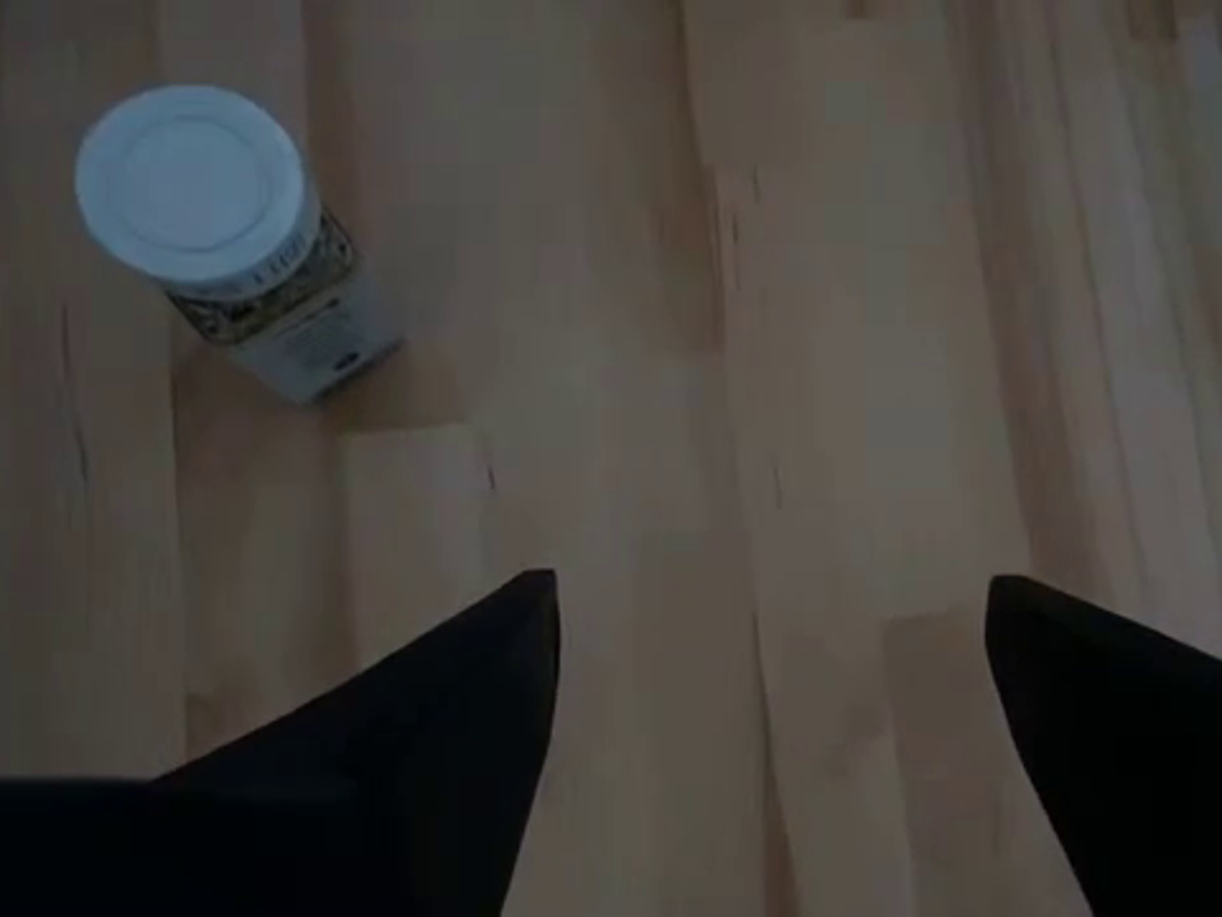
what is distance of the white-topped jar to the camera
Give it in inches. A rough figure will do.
7 inches or so.
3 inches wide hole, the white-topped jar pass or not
yes
